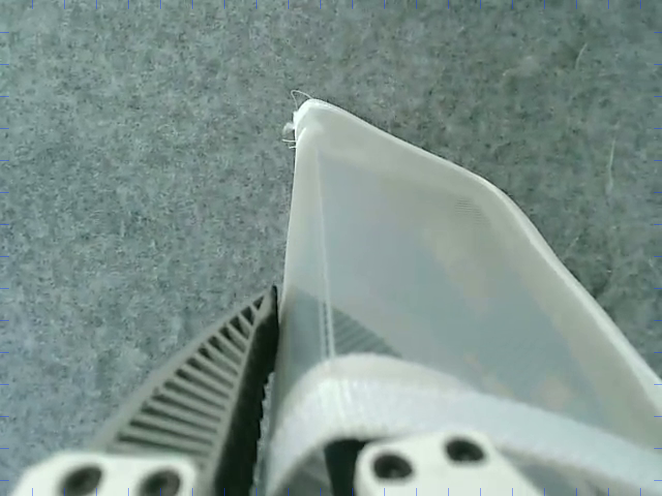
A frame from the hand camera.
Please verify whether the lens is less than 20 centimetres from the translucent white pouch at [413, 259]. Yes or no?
no
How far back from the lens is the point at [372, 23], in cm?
25.7 centimetres
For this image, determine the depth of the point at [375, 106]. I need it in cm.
25.5 centimetres
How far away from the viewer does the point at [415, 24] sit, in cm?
25.7 centimetres
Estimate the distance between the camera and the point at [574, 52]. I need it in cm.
25.5 centimetres
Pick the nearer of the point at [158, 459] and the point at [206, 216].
the point at [158, 459]
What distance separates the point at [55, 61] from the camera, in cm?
25.3 centimetres
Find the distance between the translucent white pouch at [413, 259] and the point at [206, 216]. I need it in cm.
11.3 centimetres
